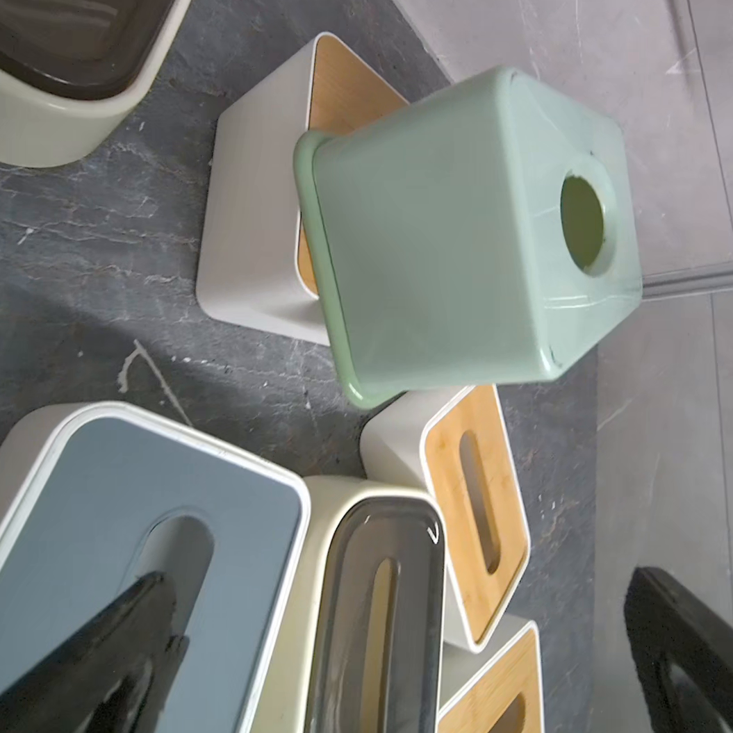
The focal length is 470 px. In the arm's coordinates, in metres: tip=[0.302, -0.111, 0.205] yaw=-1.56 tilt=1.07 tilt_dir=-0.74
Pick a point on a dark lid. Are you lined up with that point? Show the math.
Dark lid: at (60, 12)
Where the gripper would land if lowered straight down: (129, 536)
Gap right in the picture ≈ -0.050 m
Gap up in the picture ≈ 0.172 m
Picture right, in the arm's axes = (cos(yaw), sin(yaw)) = (cos(-1.56), sin(-1.56)) = (0.011, -1.000)
Picture up, in the arm's axes = (-sin(yaw), cos(yaw)) = (1.000, 0.011)
Move = gap right * picture right + gap up * picture up = -0.050 * (0.011, -1.000) + 0.172 * (1.000, 0.011) = (0.171, 0.052) m
Target = tip + move = (0.302, -0.111) + (0.171, 0.052) = (0.473, -0.059) m
Length of the move = sqrt(0.171^2 + 0.052^2) = 0.179 m
Lined up (within 0.02 m)? 0.179 >= 0.02, so no
